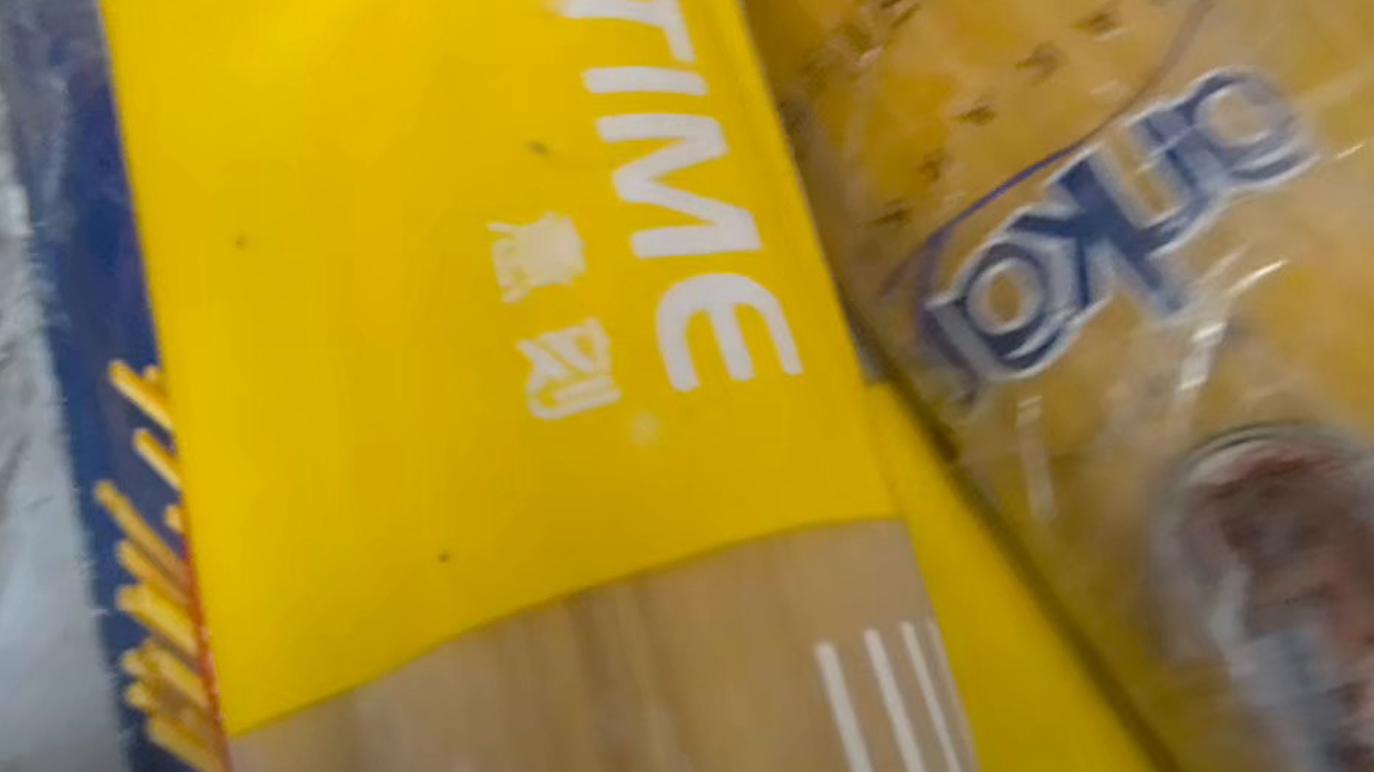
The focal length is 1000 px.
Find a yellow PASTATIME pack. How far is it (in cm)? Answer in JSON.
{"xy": [501, 325], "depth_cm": 10.2}
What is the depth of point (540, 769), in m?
0.091
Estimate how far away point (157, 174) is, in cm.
11.6
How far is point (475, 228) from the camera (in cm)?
10.5
